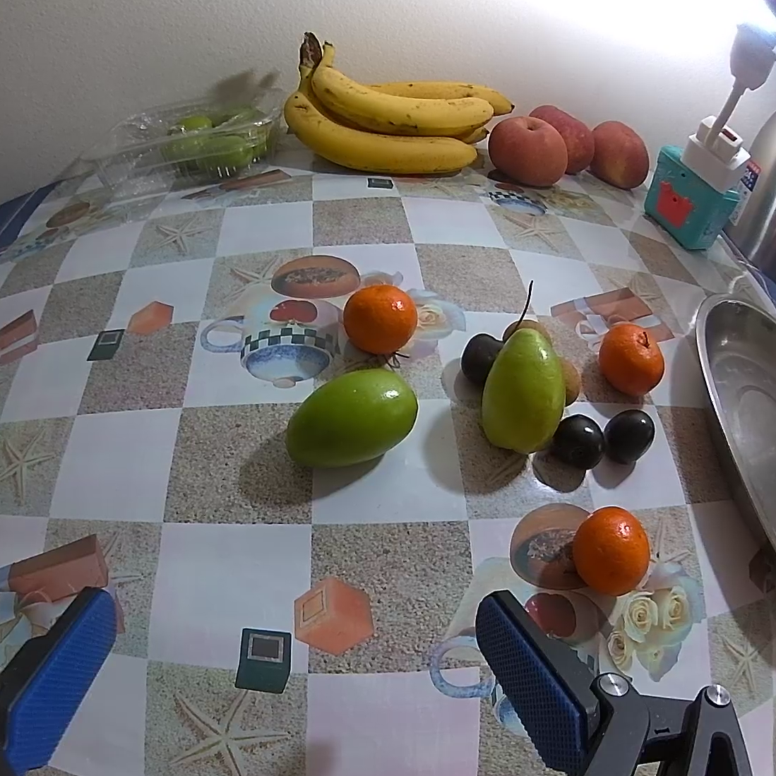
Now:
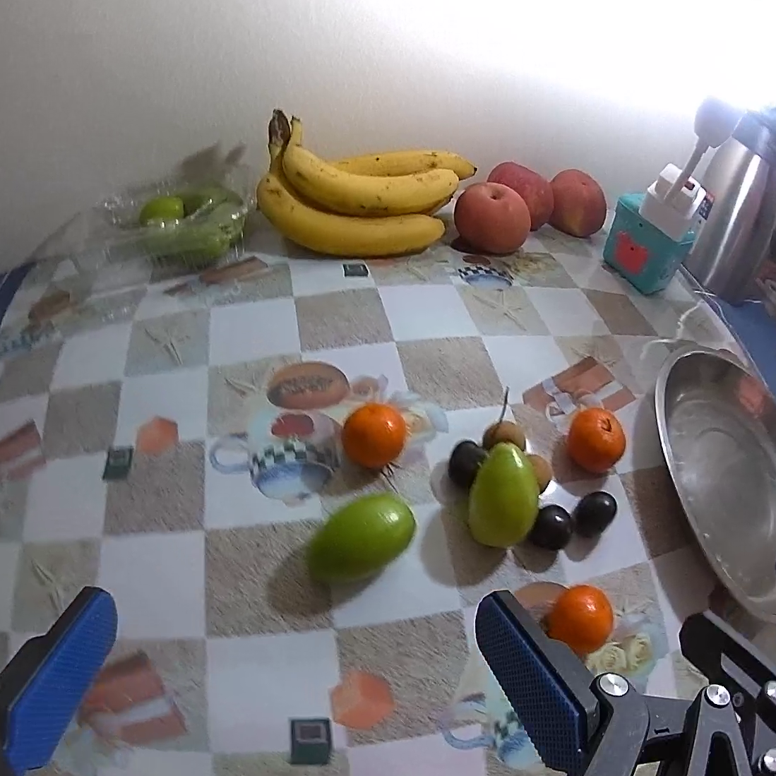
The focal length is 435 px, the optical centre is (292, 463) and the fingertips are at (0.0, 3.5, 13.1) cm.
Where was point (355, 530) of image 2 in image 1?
[345, 401]
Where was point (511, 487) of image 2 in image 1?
[532, 373]
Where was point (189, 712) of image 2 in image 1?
[131, 607]
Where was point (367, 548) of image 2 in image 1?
[358, 426]
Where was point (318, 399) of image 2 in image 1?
[325, 288]
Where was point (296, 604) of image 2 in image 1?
[271, 491]
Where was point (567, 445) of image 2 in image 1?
[599, 363]
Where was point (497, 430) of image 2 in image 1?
[519, 324]
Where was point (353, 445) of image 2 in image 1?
[355, 324]
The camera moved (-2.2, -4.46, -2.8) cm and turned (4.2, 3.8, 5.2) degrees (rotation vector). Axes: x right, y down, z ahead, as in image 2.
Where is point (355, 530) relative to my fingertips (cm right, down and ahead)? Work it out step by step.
Match in image 1: (345, 401)
Lens distortion: small
Without the rotation = (345, 401) rotated by (-4.2, -3.8, -5.2) degrees = (311, 430)
Disparity in y = 430 − 530 = -100 px
Pixels from centre = 430 − 463 = -33 px
Depth = (focal length × move down − pixels from centre × move ahead) / disparity = (435 × (-4.46) − (-33) × (-2.8)) / (-100) = (-1940.1 − 92.4) / (-100) = -2032.5 / (-100) = 20.3 cm
Right of the camera = (x − centre x) × depth / focal length = (355 − 292) × 20.3 / 435 = 2.9 cm
Down from the camera = (y − centre y) × depth / focal length = (530 − 463) × 20.3 / 435 = 3.1 cm
From the fingertips = (right, down, depth) − fingertips = (2.9, 3.1, 20.3) − (0.0, 3.5, 13.1) = (2.9, -0.4, 7.2) cm
Would closing now pinch that exact spot? no
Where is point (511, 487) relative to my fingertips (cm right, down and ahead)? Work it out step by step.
Match in image 1: (532, 373)
Lens distortion: too large to triangulate
Estimated depth ≈ 19.0 cm
Right of the camera ≈ 10.5 cm
Down from the camera ≈ 1.2 cm
From the fingertips = (right, down, depth) − fingertips = (10.5, 1.2, 19.0) − (0.0, 3.5, 13.1) = (10.5, -2.3, 5.9) cm
Would closing now pinch that exact spot? no
